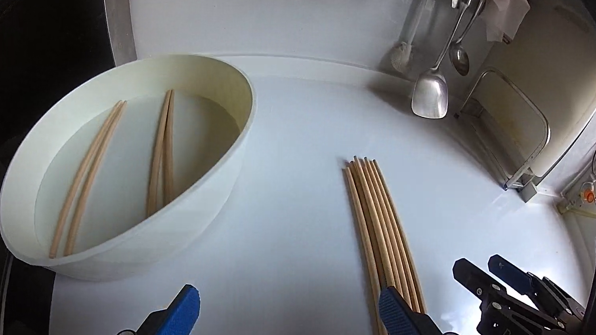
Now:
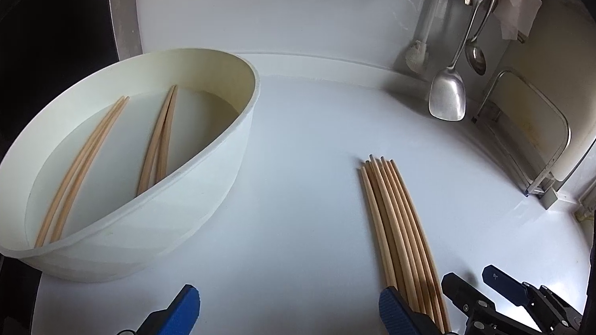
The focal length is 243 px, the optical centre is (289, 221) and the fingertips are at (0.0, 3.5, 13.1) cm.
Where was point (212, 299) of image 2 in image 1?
[211, 298]
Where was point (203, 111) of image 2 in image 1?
[201, 116]
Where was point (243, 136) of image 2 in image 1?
[245, 147]
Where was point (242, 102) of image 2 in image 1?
[240, 111]
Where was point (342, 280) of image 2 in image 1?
[331, 274]
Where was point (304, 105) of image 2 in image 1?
[294, 107]
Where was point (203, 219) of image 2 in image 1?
[209, 222]
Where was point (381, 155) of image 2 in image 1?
[364, 155]
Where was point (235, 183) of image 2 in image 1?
[235, 186]
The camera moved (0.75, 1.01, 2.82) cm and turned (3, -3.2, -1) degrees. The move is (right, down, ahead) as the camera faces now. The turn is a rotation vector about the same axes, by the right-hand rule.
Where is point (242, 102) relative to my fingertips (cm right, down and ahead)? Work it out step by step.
In image 1: (240, 111)
Lens distortion: significant, but it mostly cancels in the depth
Without the rotation = (240, 111) rotated by (-3, 3.2, 1) degrees = (257, 126)
Disparity in y = 126 - 102 = 24 px
Pixels from centre = 126 - 221 = -95 px
Depth = (focal length × move down - pixels from centre × move ahead) / disparity = (243 × 1.01 - (-95) × 2.82) / 24 = (245.43 - (-267.9)) / 24 = 513.33 / 24 = 21.4 cm
Right of the camera ≈ -4.6 cm
Down from the camera ≈ -11.6 cm
From the fingertips = (right, down, depth) - fingertips = (-4.6, -11.6, 21.4) - (0.0, 3.5, 13.1) = (-4.6, -15.1, 8.3) cm
Would the fingertips close on that exact spot? no
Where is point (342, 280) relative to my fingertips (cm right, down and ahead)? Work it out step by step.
In image 1: (331, 274)
Lens distortion: small
Without the rotation = (331, 274) rotated by (-3, 3.2, 1) degrees = (345, 289)
Disparity in y = 289 - 280 = 9 px, too small to triangulate
Depth by eye ≈ 17.2 cm
Right of the camera ≈ 3.9 cm
Down from the camera ≈ 4.3 cm
From the fingertips = (right, down, depth) - fingertips = (3.9, 4.3, 17.2) - (0.0, 3.5, 13.1) = (3.9, 0.8, 4.1) cm
Would the fingertips close on that exact spot? no
